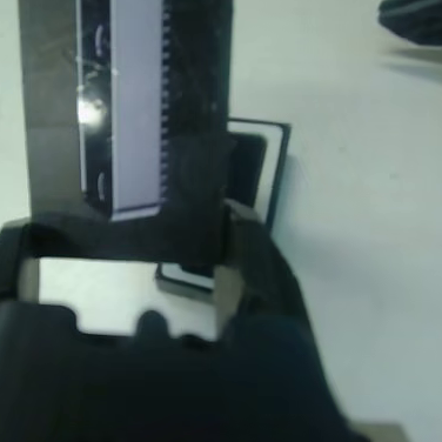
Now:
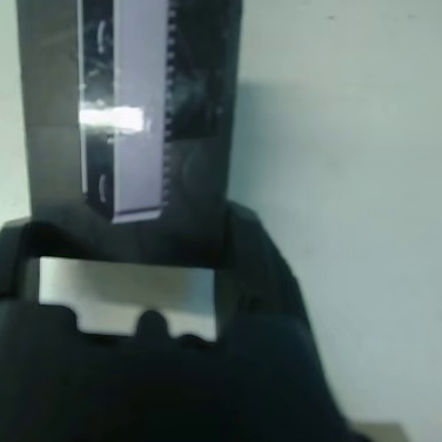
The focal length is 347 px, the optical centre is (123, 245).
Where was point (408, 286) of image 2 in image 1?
[429, 410]
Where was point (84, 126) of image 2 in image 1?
moved
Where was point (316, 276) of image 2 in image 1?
[353, 386]
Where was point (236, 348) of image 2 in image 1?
on the gripper
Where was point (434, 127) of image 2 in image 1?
out of view
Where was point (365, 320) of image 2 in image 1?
hidden
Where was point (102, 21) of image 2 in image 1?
moved
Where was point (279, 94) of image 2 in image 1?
[344, 232]
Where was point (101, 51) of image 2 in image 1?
moved
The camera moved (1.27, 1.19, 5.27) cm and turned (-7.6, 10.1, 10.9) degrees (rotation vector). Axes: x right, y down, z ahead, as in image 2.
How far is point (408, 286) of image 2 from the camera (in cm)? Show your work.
Match in image 1: (429, 410)
Lens distortion: too large to triangulate
Depth ~ 11.8 cm
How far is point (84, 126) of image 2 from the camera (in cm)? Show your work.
Match in image 1: it moved, so can't triangulate
Depth ~ 8.9 cm
